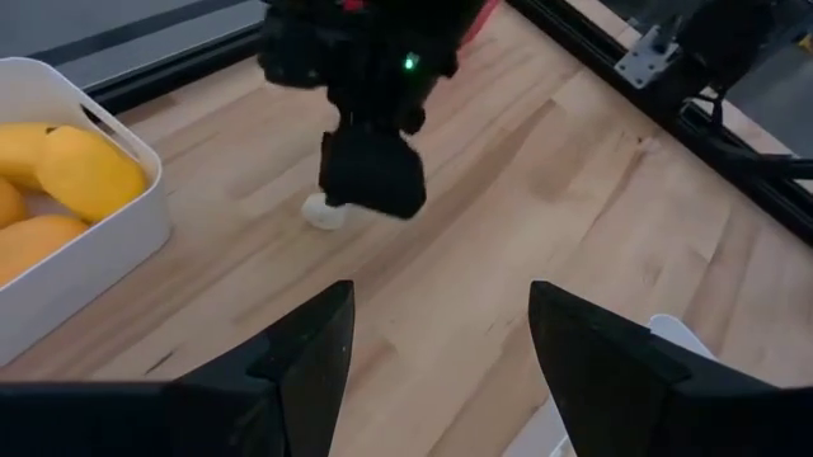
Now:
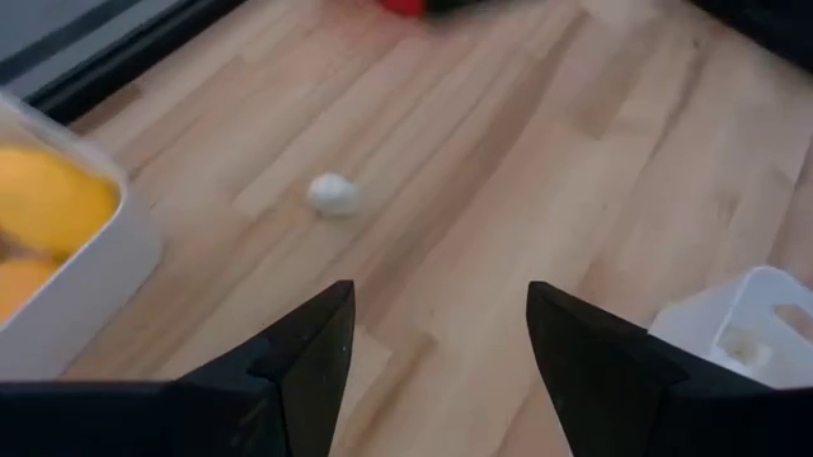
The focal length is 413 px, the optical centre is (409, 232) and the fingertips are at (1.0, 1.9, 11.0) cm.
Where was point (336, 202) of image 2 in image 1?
[325, 217]
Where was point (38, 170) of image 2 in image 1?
[90, 146]
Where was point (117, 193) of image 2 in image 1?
[149, 176]
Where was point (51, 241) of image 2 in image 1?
[83, 207]
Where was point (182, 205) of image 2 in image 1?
[194, 197]
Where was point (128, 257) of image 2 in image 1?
[144, 231]
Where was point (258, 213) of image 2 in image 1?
[258, 215]
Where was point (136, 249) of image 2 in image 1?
[150, 226]
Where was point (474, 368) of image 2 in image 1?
[424, 376]
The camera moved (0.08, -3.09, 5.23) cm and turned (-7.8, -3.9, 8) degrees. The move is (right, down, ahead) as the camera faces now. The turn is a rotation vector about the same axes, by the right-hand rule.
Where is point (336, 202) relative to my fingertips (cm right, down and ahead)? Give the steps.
In image 1: (325, 217)
Lens distortion: small
Corrected for the turn = (325, 217) rotated by (7.8, 3.9, -8) degrees = (348, 171)
Shift in y = 171 - 202 = -31 px
Pixels from centre = 171 - 232 = -61 px
Depth = (focal length × move down - pixels from centre × move ahead) / shift = (413 × (-3.09) - (-61) × 5.23) / (-31) = (-1276.17 - (-319.03)) / (-31) = -957.14 / (-31) = 30.9 cm
Right of the camera = (x - centre x) × depth / focal length = (336 - 409) × 30.9 / 413 = -5.5 cm
Down from the camera = (y - centre y) × depth / focal length = (202 - 232) × 30.9 / 413 = -2.2 cm
From the fingertips = (right, down, depth) - fingertips = (-5.5, -2.2, 30.9) - (1.0, 1.9, 11.0) = (-6.5, -4.1, 19.9) cm
Between the fingers? no
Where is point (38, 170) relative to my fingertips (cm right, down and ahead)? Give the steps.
In image 1: (90, 146)
Lens distortion: small
Corrected for the turn = (90, 146) rotated by (7.8, 3.9, -8) degrees = (112, 135)
Shift in x = 112 - 38 = 74 px
Pixels from centre = 112 - 409 = -297 px
Depth = (focal length × move right - pixels from centre × move ahead) / shift = (413 × 0.08 - (-297) × 5.23) / 74 = (33.04 - (-1553.31)) / 74 = 1586.35 / 74 = 21.4 cm
Right of the camera ≈ -19.5 cm
Down from the camera ≈ -3.3 cm
From the fingertips = (right, down, depth) - fingertips = (-19.5, -3.3, 21.4) - (1.0, 1.9, 11.0) = (-20.5, -5.2, 10.4) cm
Between the fingers? no
